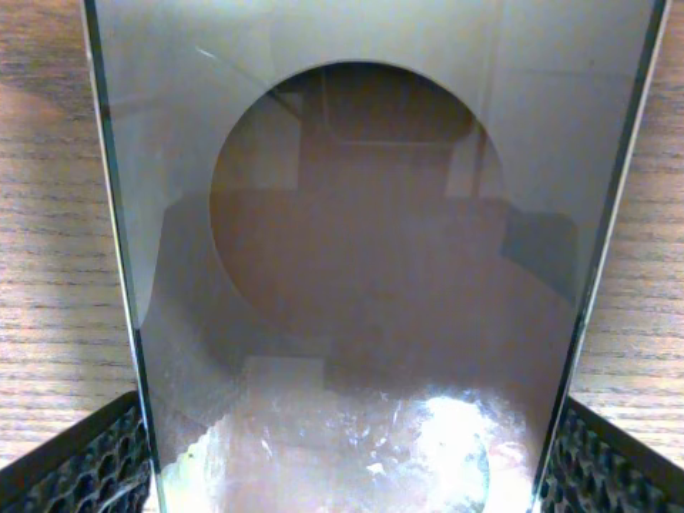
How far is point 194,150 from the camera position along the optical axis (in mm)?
75

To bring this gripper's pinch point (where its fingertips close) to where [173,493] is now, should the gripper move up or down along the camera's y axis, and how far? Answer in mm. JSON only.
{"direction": "down", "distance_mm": 18}

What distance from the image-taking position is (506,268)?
0.082m

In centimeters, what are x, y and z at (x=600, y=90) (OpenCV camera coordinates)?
(4.1, -2.6, 7.2)

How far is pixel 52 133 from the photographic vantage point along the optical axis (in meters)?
0.077

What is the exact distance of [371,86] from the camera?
0.233 feet

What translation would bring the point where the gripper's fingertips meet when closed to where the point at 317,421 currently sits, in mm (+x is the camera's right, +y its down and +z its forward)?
(-5, -1, -2)

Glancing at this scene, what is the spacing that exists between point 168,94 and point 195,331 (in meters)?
0.042

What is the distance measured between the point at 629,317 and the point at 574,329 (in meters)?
0.011

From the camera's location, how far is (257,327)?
0.086 meters

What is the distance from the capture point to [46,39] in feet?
0.236

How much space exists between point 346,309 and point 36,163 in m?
0.059

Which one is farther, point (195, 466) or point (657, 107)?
point (195, 466)

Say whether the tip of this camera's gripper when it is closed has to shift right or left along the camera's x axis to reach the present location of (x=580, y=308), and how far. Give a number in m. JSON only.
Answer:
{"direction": "right", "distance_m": 0.044}

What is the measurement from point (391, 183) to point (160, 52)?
4.0 cm

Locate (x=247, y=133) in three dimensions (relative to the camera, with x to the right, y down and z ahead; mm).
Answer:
(-15, -20, 74)

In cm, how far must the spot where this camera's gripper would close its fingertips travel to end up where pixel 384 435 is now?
0.9

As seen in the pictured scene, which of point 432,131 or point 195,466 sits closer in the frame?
point 432,131

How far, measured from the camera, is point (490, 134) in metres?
0.074

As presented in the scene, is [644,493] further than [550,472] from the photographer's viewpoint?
No

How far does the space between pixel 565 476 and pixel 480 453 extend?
0.052 ft

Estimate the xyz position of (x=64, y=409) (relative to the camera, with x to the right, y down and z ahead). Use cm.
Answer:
(-5.9, 3.3, 9.8)

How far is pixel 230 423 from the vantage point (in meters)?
0.094

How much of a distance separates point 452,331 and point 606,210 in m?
0.034

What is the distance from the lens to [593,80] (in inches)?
2.81
